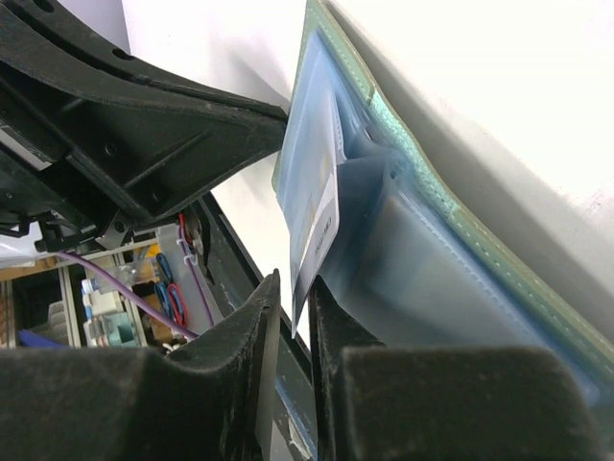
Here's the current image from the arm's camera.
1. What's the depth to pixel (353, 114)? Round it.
Estimated at 12 centimetres.
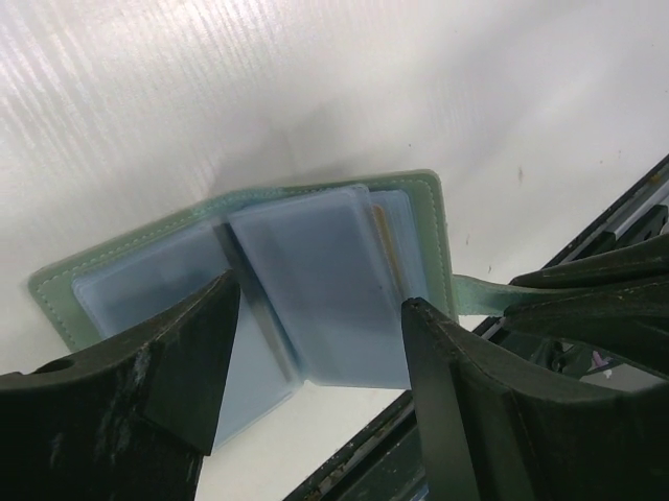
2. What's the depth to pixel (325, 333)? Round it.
Estimated at 17 centimetres.
